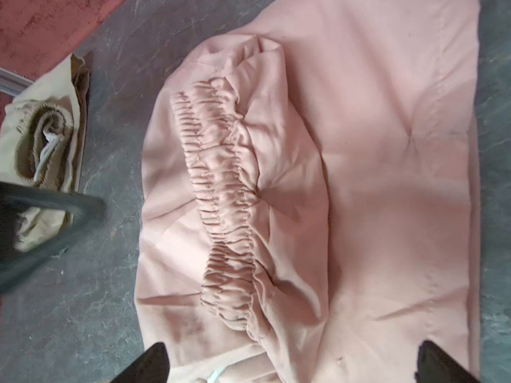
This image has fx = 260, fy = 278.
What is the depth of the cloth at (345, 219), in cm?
19.0
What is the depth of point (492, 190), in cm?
14.7
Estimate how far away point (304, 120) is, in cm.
19.3
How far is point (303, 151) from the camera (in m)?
0.175
